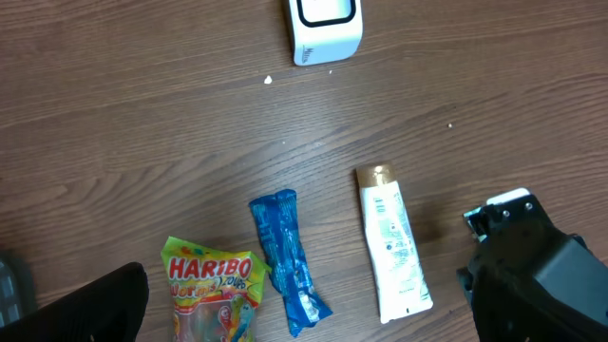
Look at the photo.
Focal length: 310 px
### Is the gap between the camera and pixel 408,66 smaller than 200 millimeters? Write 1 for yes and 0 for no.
0

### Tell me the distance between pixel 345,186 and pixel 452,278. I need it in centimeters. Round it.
21 centimeters.

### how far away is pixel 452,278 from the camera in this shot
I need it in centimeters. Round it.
44 centimeters.

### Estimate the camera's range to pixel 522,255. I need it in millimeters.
192 millimeters.

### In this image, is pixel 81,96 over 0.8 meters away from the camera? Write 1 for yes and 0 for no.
0

